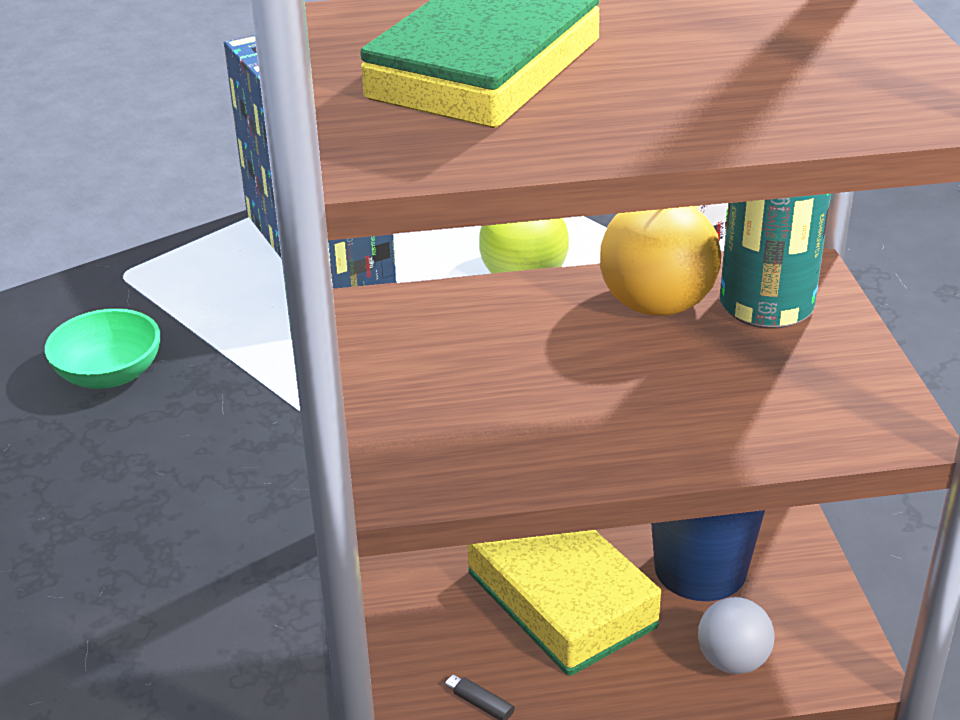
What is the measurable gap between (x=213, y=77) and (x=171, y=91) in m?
0.109

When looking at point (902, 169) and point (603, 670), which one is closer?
point (902, 169)

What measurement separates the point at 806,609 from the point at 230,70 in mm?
650

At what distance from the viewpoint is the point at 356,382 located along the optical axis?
757 millimetres

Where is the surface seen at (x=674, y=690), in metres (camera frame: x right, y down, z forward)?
(0.110, 0.187, 0.808)

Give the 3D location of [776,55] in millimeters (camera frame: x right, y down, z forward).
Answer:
(138, -142, 664)

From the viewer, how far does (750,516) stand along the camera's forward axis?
2.691 feet

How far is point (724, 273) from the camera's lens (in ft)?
2.590

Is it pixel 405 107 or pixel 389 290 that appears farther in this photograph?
pixel 389 290

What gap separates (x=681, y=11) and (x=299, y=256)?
260 mm

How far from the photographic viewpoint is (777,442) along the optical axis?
71.0 cm

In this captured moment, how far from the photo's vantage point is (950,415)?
3.374ft

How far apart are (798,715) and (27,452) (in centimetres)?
56.2

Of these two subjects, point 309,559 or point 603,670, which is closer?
point 603,670

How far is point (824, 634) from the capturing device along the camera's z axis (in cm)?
83.9

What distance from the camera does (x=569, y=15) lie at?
646 millimetres

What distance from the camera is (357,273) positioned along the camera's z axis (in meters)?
1.106
